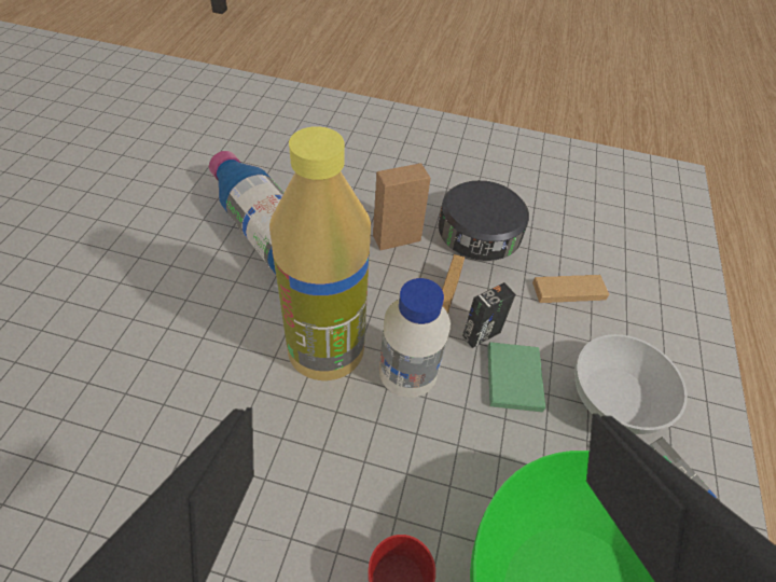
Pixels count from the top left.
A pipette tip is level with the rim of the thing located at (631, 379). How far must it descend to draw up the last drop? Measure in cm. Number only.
2.7
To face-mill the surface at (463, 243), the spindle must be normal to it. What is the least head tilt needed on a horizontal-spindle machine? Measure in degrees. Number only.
0
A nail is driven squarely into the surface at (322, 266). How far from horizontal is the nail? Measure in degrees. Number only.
1
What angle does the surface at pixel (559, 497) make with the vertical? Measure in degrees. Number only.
38
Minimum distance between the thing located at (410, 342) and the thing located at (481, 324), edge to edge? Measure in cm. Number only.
3.5
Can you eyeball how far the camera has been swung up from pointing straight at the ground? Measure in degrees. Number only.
39
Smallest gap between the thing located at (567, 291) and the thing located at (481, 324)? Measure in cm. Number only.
5.2
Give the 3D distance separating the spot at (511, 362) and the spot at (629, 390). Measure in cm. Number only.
9.7
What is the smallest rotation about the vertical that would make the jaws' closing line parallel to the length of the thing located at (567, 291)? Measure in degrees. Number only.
6
